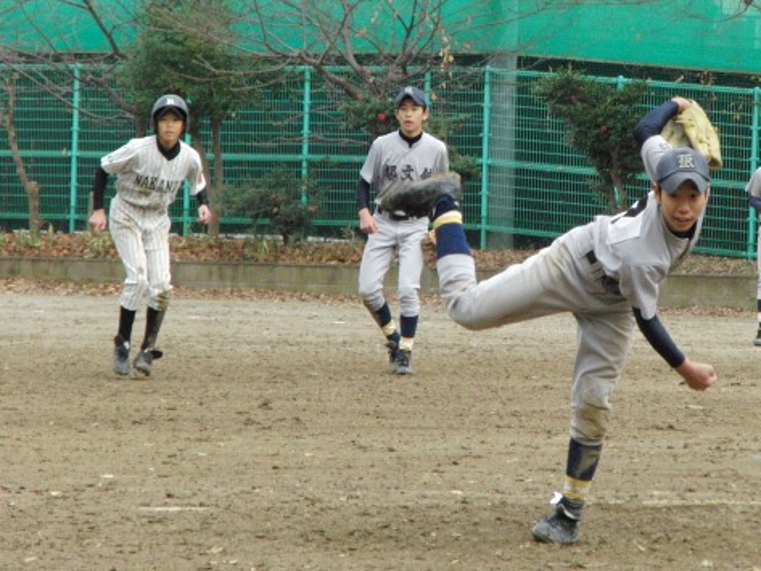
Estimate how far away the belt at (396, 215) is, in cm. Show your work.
Edge pixels: (375, 213), (423, 216)
Real size ≈ 28.2 cm
Size in the image = √((423 − 375)² + (216 − 213)²) = 48 px
Focal length ≈ 7460 px
Depth = focal length × real size / size in the image = 7460 × 28.2 / 48 = 4382.8 cm
